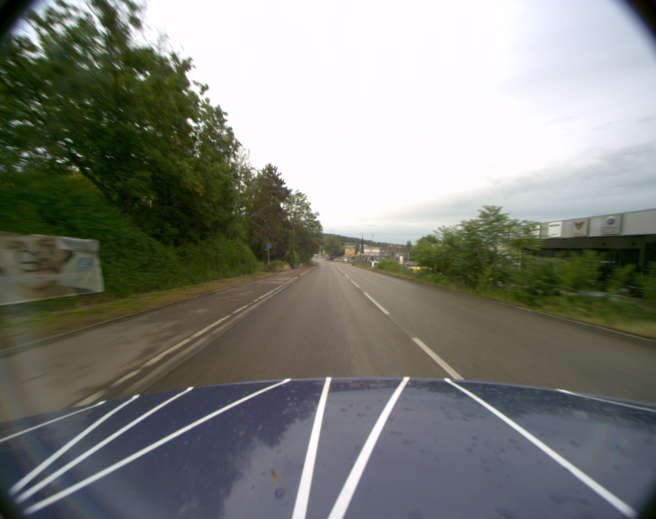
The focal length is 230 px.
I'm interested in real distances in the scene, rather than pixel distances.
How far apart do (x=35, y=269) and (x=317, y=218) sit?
44.8m

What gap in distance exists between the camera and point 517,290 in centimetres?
708

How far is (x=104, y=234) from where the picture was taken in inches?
260

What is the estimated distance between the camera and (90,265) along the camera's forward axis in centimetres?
635

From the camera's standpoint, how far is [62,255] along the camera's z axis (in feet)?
18.5

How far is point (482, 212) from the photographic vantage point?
9.13 m

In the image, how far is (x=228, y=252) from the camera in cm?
1465

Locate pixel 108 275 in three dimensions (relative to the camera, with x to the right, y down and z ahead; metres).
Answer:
(-6.40, 0.38, 6.68)

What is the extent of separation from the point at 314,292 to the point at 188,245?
6.96 metres

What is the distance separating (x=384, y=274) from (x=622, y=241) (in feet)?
70.4

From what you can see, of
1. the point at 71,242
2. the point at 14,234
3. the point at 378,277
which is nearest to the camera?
the point at 14,234

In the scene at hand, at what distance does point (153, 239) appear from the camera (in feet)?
34.5

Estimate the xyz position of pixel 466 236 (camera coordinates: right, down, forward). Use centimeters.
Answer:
(605, -115, 1017)

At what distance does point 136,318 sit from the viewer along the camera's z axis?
226 inches

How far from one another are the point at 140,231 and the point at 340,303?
8168 mm

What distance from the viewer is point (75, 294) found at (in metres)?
5.93

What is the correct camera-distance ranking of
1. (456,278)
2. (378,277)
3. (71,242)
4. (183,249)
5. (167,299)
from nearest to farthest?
(71,242) < (167,299) < (183,249) < (456,278) < (378,277)

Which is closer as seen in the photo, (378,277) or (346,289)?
(346,289)

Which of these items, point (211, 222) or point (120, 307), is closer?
point (120, 307)

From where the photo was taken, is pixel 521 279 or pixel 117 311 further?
pixel 521 279

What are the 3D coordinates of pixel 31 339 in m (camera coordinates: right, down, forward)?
(-5.29, 1.37, 4.09)

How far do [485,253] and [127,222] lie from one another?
14.0 m

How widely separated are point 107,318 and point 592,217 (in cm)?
2613
